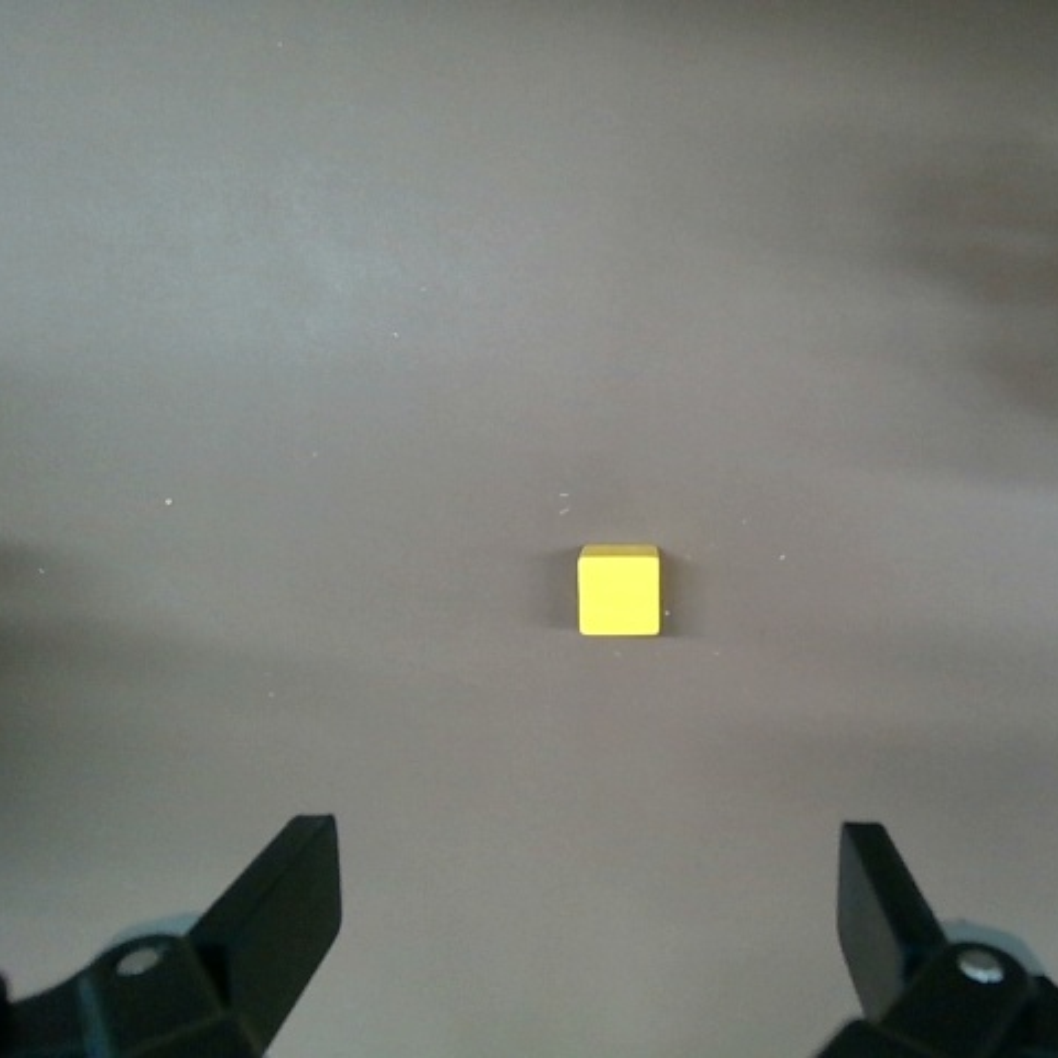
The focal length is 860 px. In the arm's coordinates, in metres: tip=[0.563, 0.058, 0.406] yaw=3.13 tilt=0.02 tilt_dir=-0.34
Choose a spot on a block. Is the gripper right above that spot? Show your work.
Block: pixel (620, 600)
Spot straight below the gripper: (641, 565)
Gap right in the picture ≈ -0.013 m
Gap up in the picture ≈ -0.022 m
Picture right, in the arm's axes = (cos(yaw), sin(yaw)) = (cos(3.13), sin(3.13)) = (-1.000, 0.012)
Picture up, in the arm's axes = (-sin(yaw), cos(yaw)) = (-0.012, -1.000)
Move = gap right × picture right + gap up × picture up = -0.013 × (-1.000, 0.012) + (-0.022) × (-0.012, -1.000) = (0.013, 0.022) m
New position = tip + move = (0.563, 0.058) + (0.013, 0.022) = (0.576, 0.080) m
Length of the move = √(0.013² + 0.022²) = 0.026 m
Lined up (within 0.02 m)? 0.026 ≥ 0.02, so no
